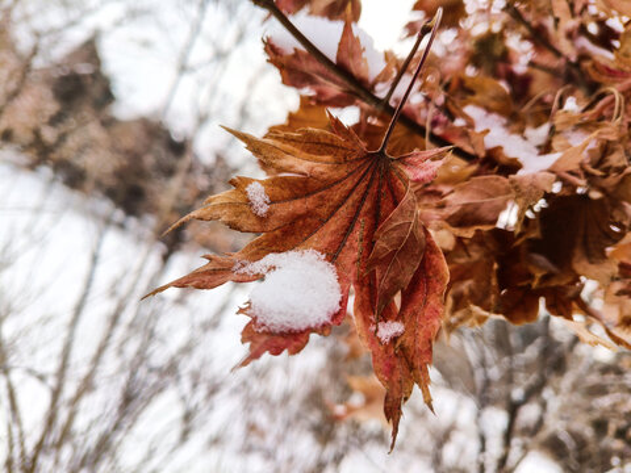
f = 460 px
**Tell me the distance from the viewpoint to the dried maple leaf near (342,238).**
123 mm

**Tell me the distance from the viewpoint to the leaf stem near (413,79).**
112 mm

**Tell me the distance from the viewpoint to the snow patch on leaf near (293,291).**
109 mm

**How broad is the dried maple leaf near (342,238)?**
85 mm

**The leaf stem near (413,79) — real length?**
38 mm

